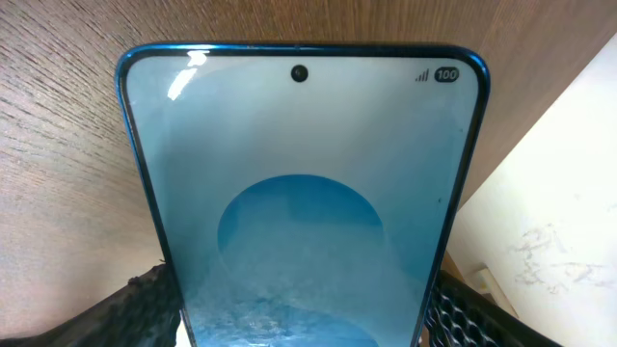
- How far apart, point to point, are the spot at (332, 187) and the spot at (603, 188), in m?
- Straight line: 0.434 meters.
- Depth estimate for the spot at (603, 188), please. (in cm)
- Roughly 35.5 centimeters.
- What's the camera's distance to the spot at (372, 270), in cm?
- I'd estimate 8.5 centimeters.
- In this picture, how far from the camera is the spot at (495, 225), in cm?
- Depth: 63.2 centimeters.
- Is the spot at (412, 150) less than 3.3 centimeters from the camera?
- no
